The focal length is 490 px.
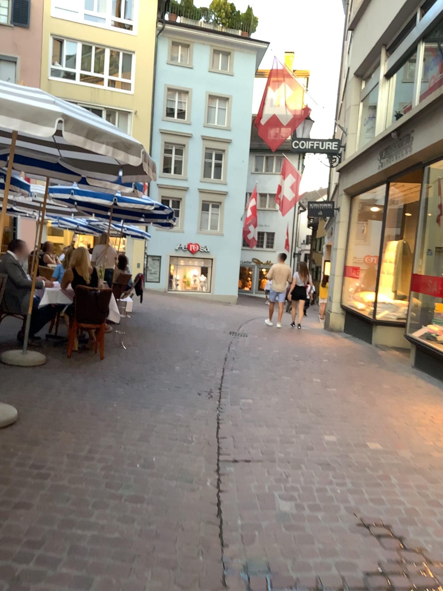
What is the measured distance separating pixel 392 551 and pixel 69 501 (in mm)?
1657

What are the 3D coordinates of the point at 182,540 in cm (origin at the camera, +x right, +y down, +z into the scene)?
(-19, 122, 239)

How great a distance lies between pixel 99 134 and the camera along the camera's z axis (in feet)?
9.27

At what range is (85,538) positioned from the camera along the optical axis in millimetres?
2311

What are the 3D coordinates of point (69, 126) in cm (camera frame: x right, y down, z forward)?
(-84, -90, 275)

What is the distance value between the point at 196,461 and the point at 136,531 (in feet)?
3.10

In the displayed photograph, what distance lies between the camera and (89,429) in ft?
11.9

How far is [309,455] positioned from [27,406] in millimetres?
2219

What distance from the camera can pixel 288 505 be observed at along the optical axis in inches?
111

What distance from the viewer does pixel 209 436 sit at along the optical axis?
3824 mm

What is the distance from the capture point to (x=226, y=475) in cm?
316

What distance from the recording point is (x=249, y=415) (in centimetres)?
435

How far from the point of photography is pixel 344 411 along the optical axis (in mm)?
4535

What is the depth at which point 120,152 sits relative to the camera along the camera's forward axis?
2.94 metres

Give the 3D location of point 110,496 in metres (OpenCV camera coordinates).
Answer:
(-0.60, 1.14, 2.71)

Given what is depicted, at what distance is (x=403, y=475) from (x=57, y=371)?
3.35m
